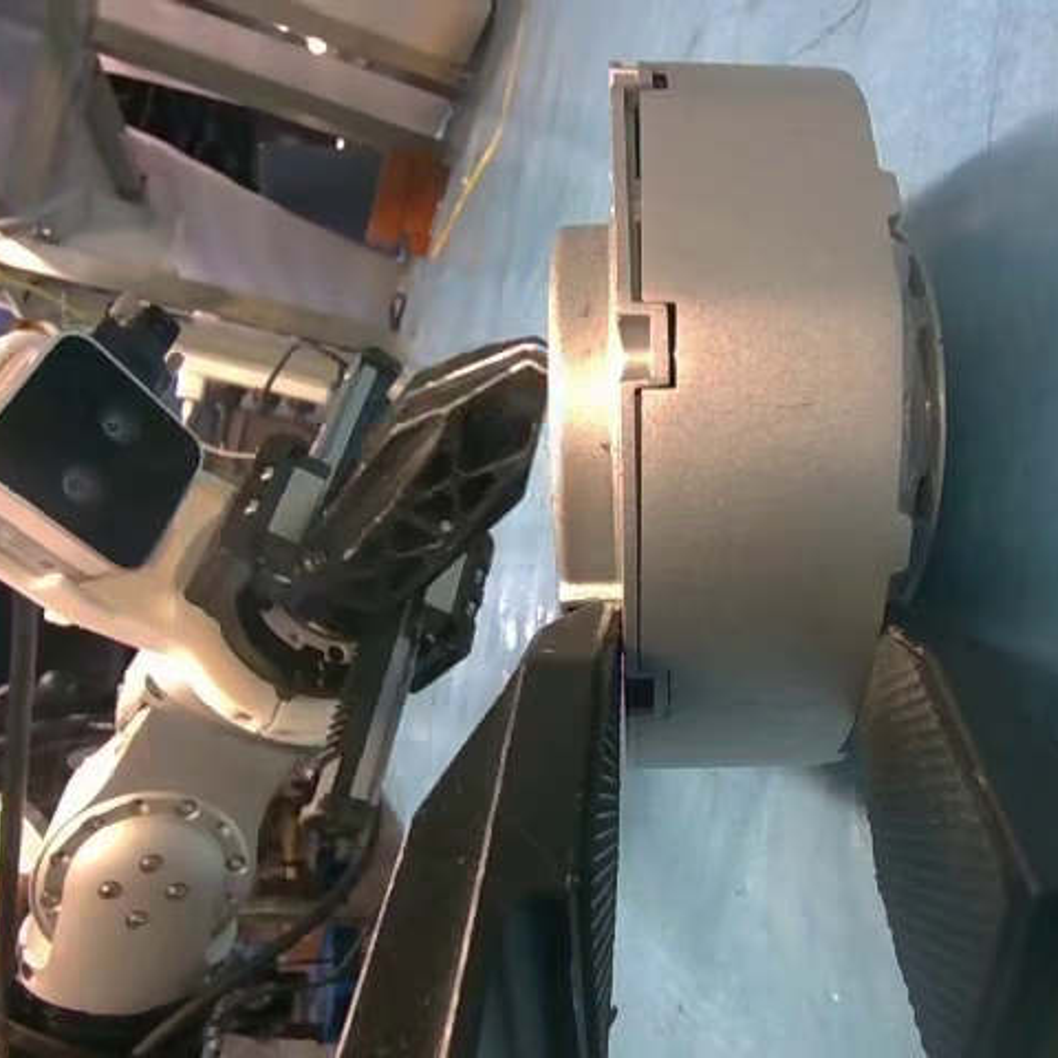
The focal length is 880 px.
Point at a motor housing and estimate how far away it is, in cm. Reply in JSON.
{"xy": [765, 397], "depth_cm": 8.1}
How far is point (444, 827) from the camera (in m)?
0.067
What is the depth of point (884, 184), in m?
0.087
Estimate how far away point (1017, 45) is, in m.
0.124
